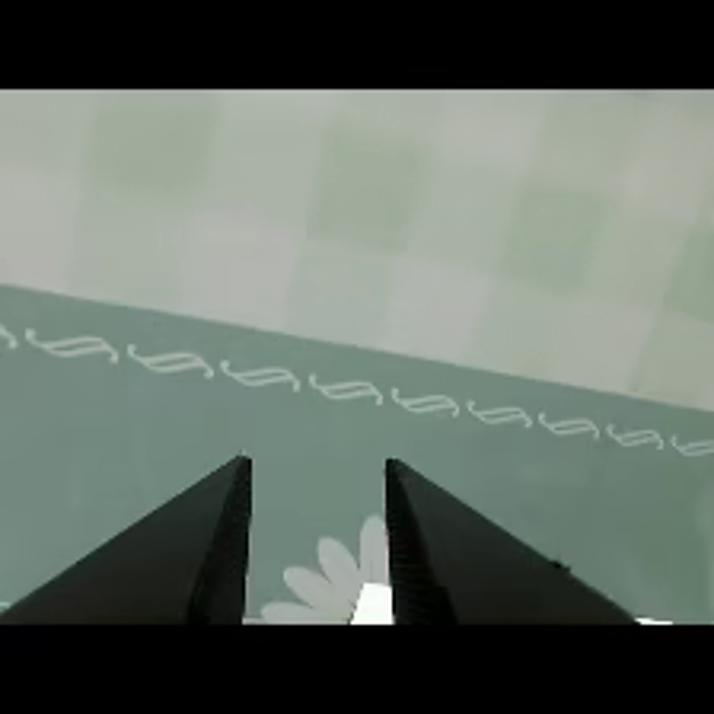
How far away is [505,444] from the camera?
1.090 feet

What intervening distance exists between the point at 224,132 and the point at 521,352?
14.8 cm

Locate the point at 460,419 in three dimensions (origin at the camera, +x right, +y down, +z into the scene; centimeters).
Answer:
(5.4, 2.1, 32.3)

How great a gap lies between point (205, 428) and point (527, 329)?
0.136 m

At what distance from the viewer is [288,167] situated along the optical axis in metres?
0.270

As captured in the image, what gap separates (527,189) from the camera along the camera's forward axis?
0.959 ft

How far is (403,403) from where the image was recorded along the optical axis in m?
0.315

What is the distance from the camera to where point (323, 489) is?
321 millimetres

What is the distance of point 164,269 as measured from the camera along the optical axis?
27.4cm

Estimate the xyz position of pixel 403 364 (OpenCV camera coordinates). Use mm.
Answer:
(28, -2, 308)

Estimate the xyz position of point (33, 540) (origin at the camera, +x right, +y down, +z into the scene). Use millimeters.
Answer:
(-117, 67, 300)

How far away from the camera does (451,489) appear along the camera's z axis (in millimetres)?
334

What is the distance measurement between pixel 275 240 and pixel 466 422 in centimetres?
11.4

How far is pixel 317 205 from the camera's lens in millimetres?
277

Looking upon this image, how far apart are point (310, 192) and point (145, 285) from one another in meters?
0.068

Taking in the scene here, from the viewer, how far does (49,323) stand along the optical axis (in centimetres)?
27.2

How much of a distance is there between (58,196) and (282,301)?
86 millimetres

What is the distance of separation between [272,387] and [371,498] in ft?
0.225
